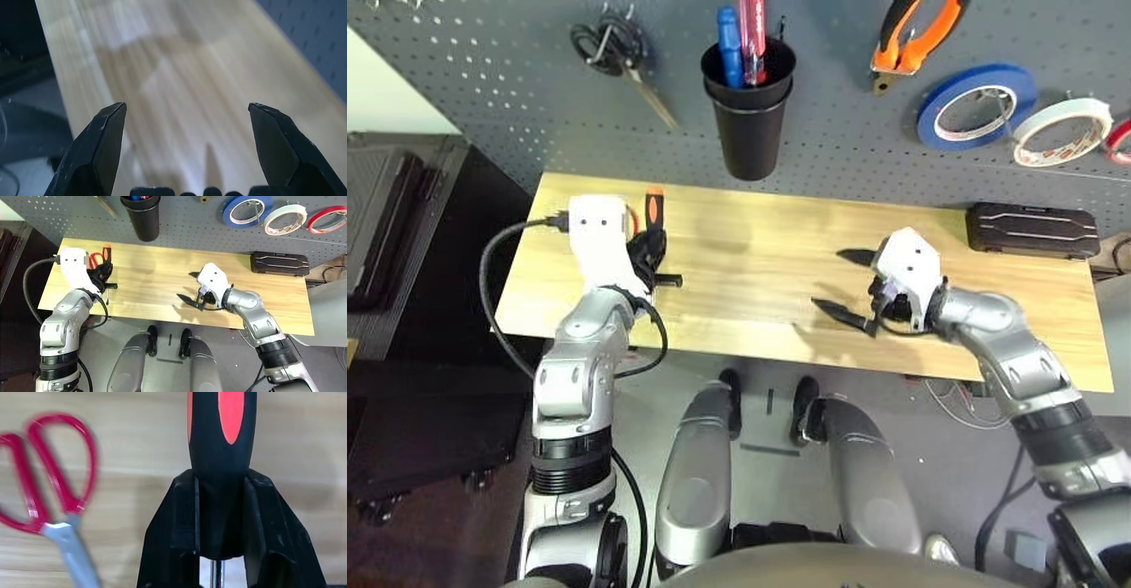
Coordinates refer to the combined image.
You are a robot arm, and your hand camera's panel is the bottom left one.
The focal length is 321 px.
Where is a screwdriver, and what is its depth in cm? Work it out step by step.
Pixel: (223, 405)
Opposite edges: (189, 453), (250, 454)
Size in pixels = √((250 − 189)² + (454 − 453)²) = 61 px
True size ≈ 2.2 cm
Distance = focal length × true size ÷ size in pixels = 321 × 2.2 ÷ 61 = 11.6 cm
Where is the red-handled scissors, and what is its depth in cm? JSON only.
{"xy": [62, 486], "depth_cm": 23.3}
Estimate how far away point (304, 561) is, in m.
0.079
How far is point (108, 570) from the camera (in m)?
0.214
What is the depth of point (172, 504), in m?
0.102
